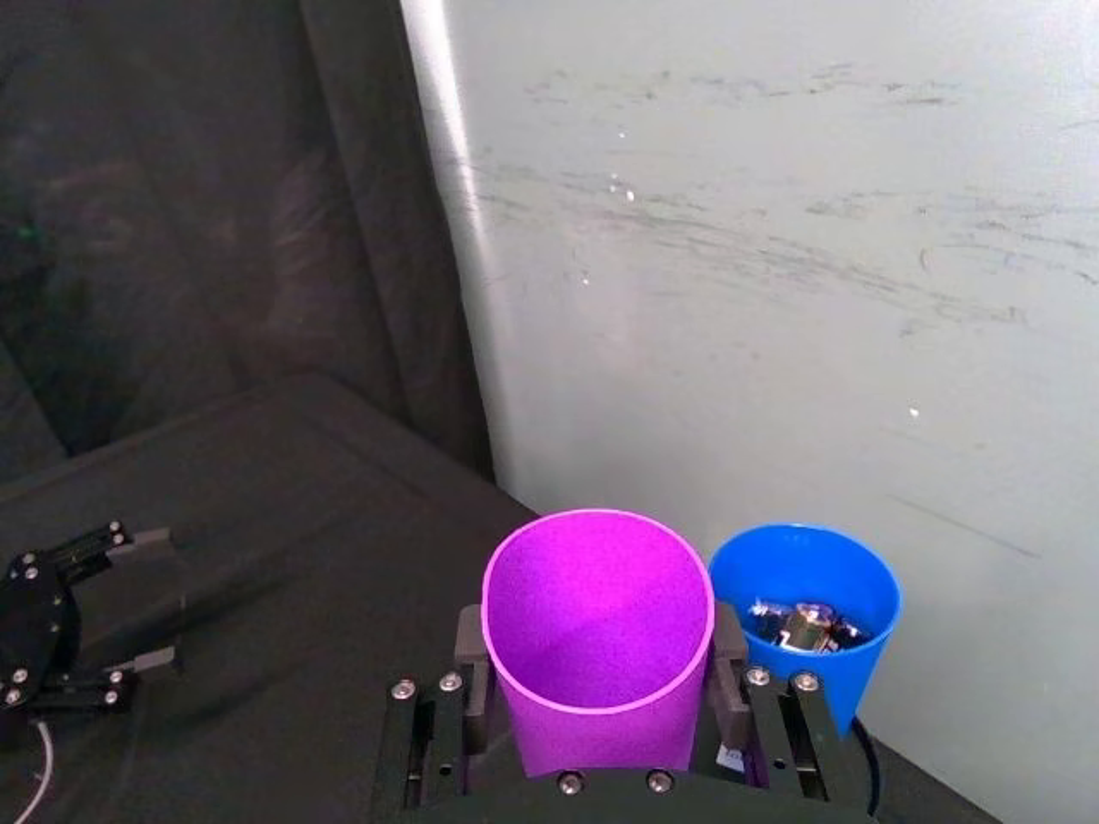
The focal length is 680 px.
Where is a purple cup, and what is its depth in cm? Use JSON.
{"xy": [596, 613], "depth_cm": 17.5}
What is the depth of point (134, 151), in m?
0.676
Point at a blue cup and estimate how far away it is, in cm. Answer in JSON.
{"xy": [780, 562], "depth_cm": 26.4}
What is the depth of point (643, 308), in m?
0.760
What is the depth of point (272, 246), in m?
0.781
